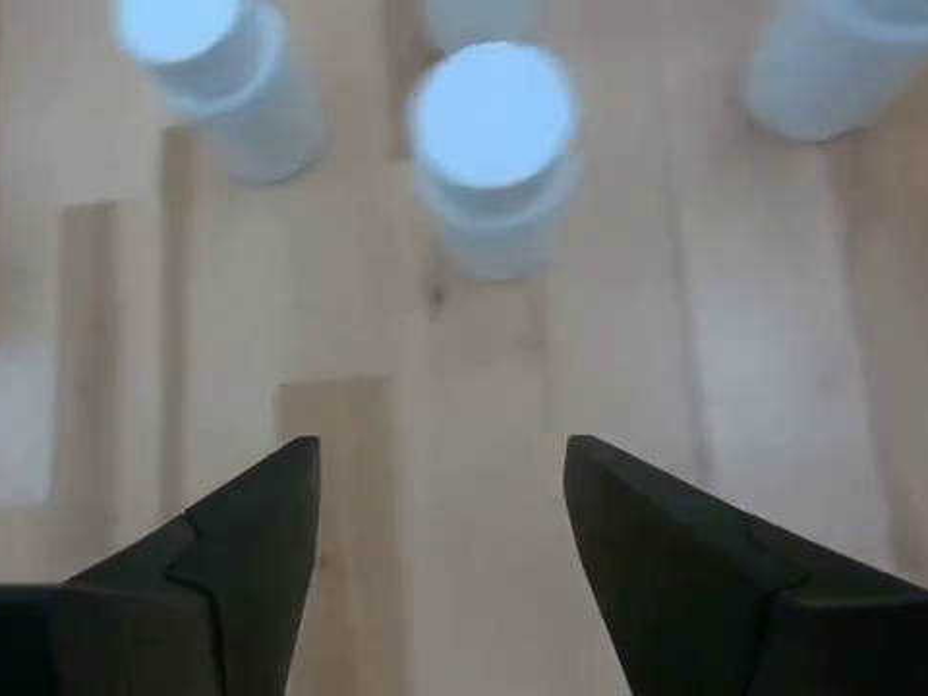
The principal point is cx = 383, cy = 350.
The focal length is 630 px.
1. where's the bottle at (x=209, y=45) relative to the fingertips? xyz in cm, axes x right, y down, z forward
(-5.4, -9.5, 4.7)
